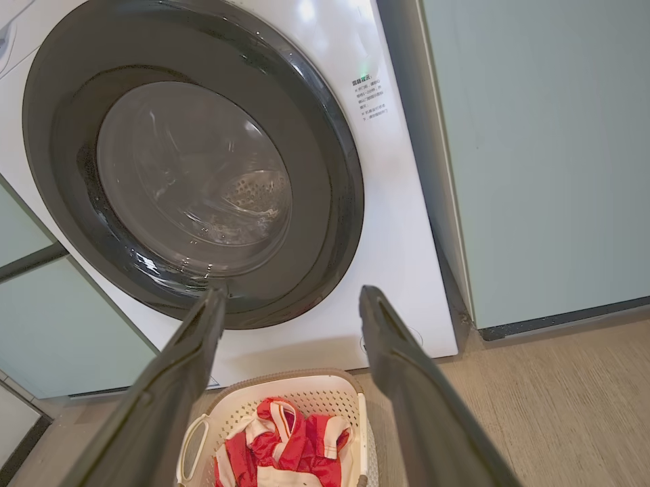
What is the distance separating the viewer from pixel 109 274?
52.8 cm

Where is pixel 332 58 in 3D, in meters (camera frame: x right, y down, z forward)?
(0.008, -0.204, 0.367)

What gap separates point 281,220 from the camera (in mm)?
499

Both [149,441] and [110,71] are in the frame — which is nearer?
[149,441]

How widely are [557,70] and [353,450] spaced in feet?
1.992

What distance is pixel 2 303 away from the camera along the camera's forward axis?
2.096 ft

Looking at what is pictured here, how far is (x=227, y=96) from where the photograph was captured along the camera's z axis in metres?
0.376

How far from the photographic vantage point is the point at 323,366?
2.252ft

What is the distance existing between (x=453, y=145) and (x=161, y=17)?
0.361 meters

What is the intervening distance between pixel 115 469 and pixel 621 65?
1.748ft

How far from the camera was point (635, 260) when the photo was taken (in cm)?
51.6

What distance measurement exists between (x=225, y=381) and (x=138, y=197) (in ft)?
1.550

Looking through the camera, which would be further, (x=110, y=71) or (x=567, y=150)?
(x=567, y=150)

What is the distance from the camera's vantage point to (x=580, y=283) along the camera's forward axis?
0.544 m

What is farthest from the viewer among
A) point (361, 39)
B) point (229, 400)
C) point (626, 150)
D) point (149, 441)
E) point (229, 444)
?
point (229, 400)

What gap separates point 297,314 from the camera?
0.542 m

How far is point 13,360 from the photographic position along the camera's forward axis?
0.772 meters

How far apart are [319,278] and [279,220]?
0.106 meters

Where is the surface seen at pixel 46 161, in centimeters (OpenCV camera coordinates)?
(-39.3, -11.6, 42.0)

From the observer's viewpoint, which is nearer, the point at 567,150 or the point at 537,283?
the point at 567,150

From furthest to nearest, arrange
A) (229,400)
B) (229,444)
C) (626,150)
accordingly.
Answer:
(229,400), (229,444), (626,150)

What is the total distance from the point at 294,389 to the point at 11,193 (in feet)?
1.903

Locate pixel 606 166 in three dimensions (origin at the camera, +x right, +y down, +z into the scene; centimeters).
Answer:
(34.9, -9.6, 43.8)
